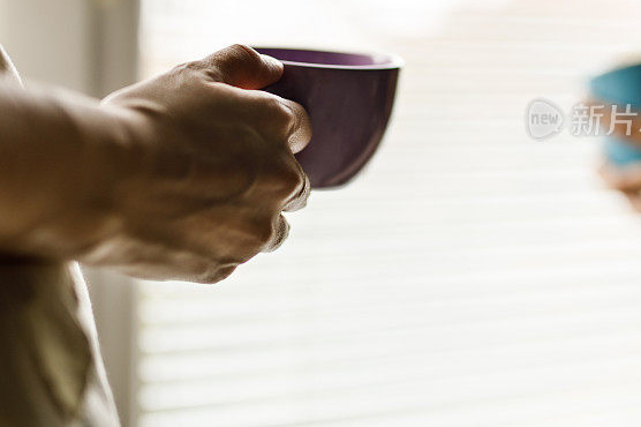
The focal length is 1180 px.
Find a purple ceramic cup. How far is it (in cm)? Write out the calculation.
Location: (338, 106)
Opposite edges: (331, 51), (347, 182)
Span in the image = √((347 - 331)² + (182 - 51)²) = 132 px
Real span ≈ 7.5 cm
Distance from the camera = focal length × real span / span in the image = 1180 × 7.5 / 132 = 67.0 cm
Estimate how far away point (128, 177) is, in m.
0.535
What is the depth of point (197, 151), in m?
0.568
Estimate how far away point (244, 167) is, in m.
0.592
